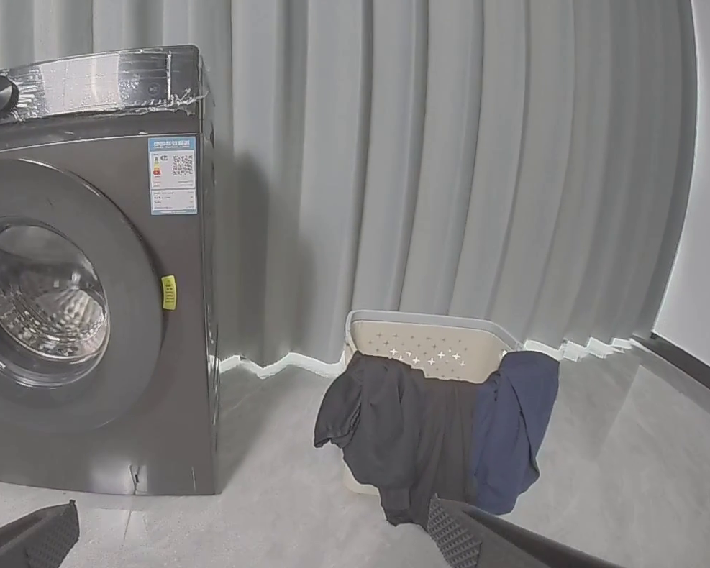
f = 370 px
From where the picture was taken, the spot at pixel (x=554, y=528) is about 74.4 cm away.
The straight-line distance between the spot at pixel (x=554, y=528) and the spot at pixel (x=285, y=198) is 110.8 cm.
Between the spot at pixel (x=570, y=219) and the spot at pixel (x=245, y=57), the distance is 134.5 cm.
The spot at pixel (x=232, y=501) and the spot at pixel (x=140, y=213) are 62.2 cm apart.
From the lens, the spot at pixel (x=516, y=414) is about 68.3 cm away.
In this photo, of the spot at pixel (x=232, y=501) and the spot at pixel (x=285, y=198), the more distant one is the spot at pixel (x=285, y=198).
